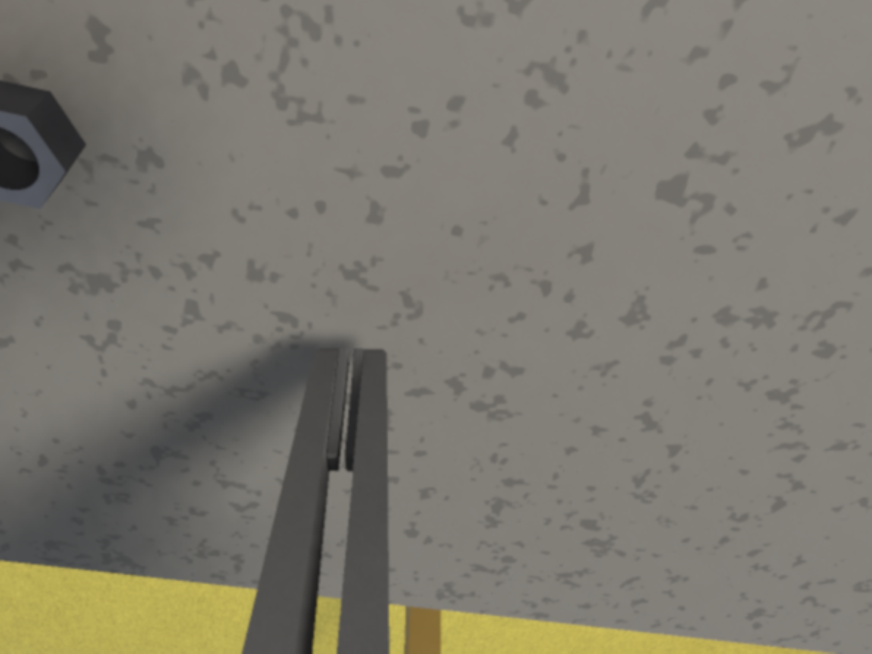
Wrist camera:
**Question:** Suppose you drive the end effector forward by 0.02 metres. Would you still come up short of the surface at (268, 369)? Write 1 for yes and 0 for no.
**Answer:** 0

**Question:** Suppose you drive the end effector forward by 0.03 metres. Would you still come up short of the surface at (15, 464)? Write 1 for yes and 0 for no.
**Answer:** 0

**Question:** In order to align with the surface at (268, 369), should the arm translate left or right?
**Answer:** Left.

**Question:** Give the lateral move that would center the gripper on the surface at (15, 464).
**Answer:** Left by 3.4 inches.

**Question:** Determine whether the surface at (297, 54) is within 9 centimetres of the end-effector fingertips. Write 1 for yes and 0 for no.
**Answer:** 1

